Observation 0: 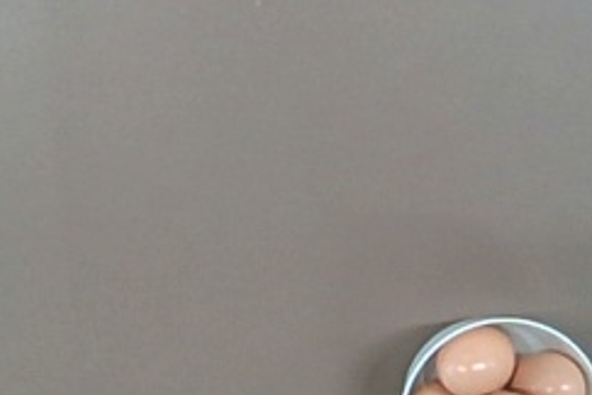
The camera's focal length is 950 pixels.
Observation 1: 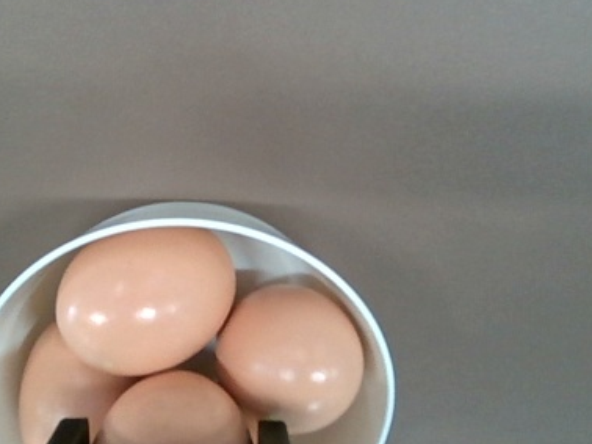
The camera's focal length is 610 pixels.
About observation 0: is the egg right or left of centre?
right
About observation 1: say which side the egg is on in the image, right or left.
left
